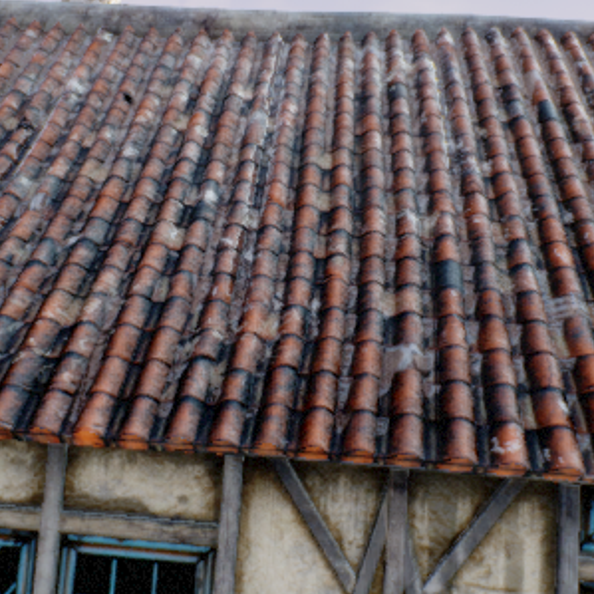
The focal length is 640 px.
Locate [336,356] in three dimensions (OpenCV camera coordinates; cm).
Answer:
(18, 27, 303)

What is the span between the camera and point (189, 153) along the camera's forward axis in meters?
4.07

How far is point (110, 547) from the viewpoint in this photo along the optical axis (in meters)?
3.13

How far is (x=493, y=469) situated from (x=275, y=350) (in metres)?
1.09

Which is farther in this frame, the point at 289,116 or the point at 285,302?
the point at 289,116

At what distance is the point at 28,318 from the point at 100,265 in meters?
0.48

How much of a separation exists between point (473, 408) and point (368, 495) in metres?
0.67

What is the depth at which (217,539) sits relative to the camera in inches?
121

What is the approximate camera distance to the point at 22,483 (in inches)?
124

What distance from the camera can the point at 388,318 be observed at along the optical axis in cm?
323

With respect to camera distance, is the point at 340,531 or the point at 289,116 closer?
the point at 340,531

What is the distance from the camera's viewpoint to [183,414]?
2.76 metres

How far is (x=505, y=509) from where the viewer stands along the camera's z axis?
3052 millimetres

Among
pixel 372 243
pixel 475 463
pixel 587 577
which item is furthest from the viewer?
pixel 372 243

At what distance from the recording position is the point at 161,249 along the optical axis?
3488mm

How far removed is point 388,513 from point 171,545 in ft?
3.43

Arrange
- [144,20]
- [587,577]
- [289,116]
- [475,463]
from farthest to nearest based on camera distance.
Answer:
[144,20] > [289,116] > [587,577] > [475,463]

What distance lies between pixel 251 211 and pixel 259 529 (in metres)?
1.75

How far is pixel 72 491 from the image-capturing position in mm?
3141

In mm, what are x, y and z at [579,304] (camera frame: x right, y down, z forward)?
(1420, 31, 3249)

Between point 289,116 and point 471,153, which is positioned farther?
point 289,116

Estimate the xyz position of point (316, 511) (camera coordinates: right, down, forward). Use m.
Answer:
(0.09, 1.00, 3.08)

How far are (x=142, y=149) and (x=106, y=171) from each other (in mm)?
303
